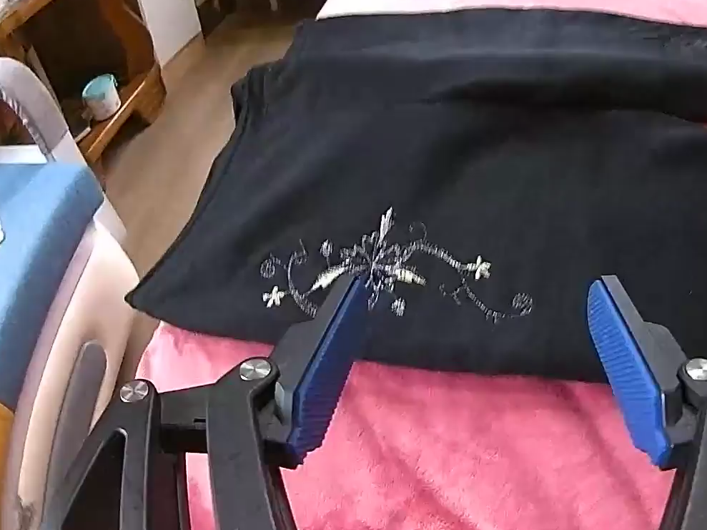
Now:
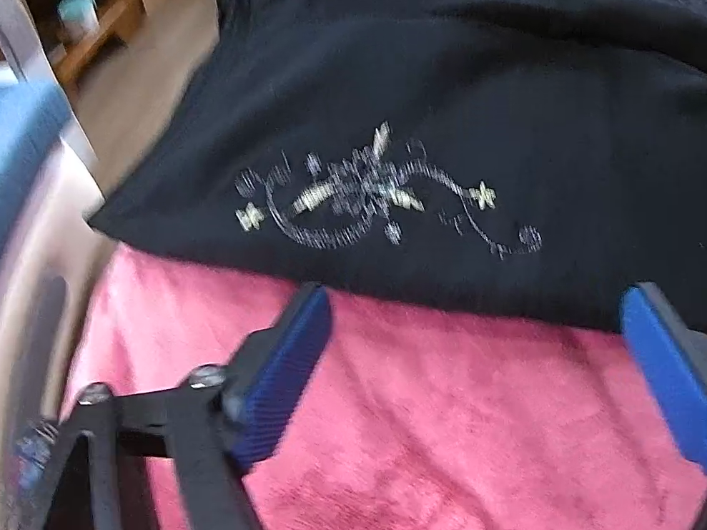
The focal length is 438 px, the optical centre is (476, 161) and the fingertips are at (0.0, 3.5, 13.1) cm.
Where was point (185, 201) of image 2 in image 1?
[214, 284]
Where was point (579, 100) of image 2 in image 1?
[567, 167]
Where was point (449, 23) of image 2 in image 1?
[443, 105]
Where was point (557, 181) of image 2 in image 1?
[547, 248]
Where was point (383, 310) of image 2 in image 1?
[393, 373]
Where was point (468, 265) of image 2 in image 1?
[466, 330]
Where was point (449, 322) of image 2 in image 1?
[451, 381]
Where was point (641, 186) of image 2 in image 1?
[628, 244]
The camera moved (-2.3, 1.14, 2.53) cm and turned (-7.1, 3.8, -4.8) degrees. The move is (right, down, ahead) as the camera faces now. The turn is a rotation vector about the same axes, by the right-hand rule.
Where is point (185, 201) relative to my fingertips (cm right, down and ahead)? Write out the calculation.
Same point in image 1: (214, 284)
Lens distortion: too large to triangulate
Depth by eye ≈ 20.5 cm
Right of the camera ≈ -16.3 cm
Down from the camera ≈ 2.2 cm
From the fingertips = (right, down, depth) - fingertips = (-16.3, 2.2, 20.5) - (0.0, 3.5, 13.1) = (-16.3, -1.3, 7.4) cm
Between the fingers? no
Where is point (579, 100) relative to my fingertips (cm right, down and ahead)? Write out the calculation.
Same point in image 1: (567, 167)
Lens distortion: small
Without the rotation = (567, 167) rotated by (7.1, -3.8, 4.8) degrees = (539, 119)
Disparity in x = 539 - 579 = -40 px
Pixels from centre = 539 - 476 = 63 px
Depth = (focal length · move right - pixels from centre · move ahead) / disparity = (438 · (-2.3) - 63 · 2.53) / (-40) = (-1007.4 - 159.39) / (-40) = -1166.79 / (-40) = 29.2 cm
Right of the camera ≈ 7.0 cm
Down from the camera ≈ -4.2 cm
From the fingertips = (right, down, depth) - fingertips = (7.0, -4.2, 29.2) - (0.0, 3.5, 13.1) = (7.0, -7.7, 16.1) cm
Between the fingers? no
